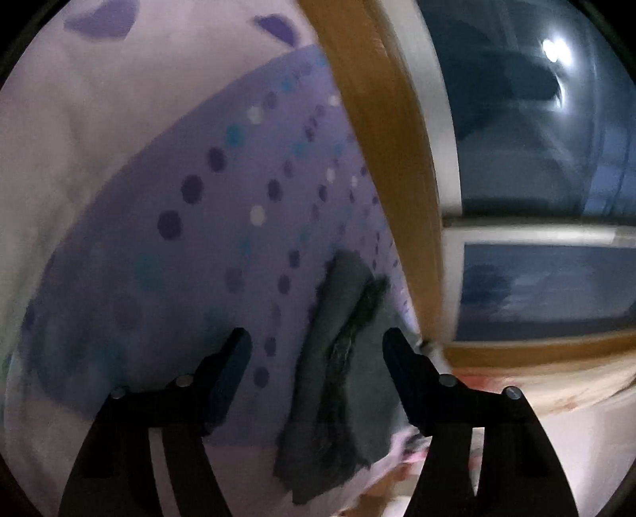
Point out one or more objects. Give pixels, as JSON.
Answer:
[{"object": "lilac bed sheet", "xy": [223, 239]}, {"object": "grey garment", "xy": [346, 358]}, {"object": "dark window", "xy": [537, 119]}]

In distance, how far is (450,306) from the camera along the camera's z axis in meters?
0.61

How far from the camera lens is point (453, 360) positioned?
32.58 inches

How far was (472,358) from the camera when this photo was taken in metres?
0.79
